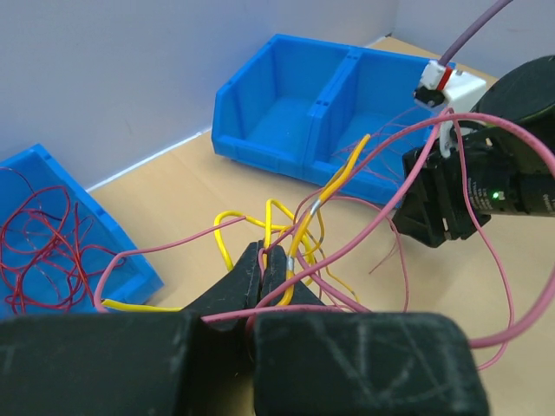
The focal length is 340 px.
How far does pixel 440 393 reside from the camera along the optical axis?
2.9 cm

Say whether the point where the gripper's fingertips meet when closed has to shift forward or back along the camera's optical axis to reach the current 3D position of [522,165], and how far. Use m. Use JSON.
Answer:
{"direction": "forward", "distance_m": 0.080}

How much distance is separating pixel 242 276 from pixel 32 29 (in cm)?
44.8

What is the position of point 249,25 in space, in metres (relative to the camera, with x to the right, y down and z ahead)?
(-0.051, -0.314, 0.564)

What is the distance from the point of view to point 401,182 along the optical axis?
0.507m

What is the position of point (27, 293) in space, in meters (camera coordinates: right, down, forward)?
(-0.318, 0.101, 0.422)

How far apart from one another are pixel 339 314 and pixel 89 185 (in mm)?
592

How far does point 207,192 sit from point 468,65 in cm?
63.2

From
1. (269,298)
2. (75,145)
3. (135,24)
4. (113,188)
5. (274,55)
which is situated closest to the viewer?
(269,298)

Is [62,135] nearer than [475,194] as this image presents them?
No

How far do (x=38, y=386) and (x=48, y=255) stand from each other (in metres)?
0.511

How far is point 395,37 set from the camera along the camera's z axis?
832 millimetres

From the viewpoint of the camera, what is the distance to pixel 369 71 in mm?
563

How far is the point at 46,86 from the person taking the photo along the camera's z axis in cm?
42.1

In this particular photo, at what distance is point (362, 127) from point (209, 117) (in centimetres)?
27.6

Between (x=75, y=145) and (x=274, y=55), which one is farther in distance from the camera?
(x=274, y=55)

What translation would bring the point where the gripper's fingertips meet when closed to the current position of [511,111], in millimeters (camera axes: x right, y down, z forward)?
(152, -80, 63)

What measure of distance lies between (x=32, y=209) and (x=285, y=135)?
0.393 m

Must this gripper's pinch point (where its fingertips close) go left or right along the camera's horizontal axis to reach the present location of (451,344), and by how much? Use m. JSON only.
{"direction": "right", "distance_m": 0.022}

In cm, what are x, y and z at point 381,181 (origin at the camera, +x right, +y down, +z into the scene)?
(13.3, -4.1, 44.4)

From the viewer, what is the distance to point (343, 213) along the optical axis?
0.484 meters

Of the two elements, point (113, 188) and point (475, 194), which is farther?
point (113, 188)

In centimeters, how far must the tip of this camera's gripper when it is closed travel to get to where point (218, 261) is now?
31.0

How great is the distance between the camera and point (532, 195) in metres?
0.249

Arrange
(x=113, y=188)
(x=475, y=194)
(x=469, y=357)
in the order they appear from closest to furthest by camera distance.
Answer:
(x=469, y=357)
(x=475, y=194)
(x=113, y=188)

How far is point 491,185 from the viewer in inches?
10.81

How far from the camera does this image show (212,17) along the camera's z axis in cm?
51.3
